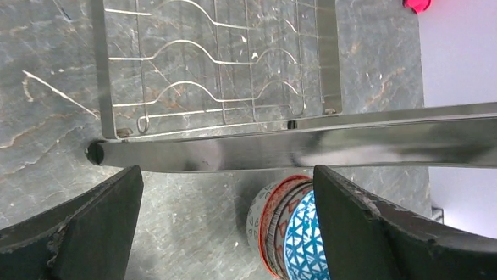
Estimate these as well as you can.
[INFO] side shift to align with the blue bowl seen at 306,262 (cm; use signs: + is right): 7.6
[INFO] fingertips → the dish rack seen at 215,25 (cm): 27.1
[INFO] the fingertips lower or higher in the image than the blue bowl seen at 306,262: higher
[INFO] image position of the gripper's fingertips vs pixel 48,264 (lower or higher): higher
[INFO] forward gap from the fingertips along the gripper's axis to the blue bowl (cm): 2.4
